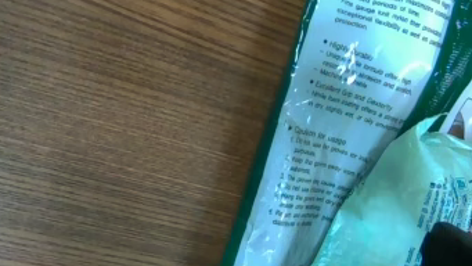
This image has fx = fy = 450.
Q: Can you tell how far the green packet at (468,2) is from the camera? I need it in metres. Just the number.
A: 0.167
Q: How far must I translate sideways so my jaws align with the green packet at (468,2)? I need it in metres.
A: right 0.106
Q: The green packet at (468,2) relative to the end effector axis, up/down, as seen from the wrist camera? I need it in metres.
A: up 0.029
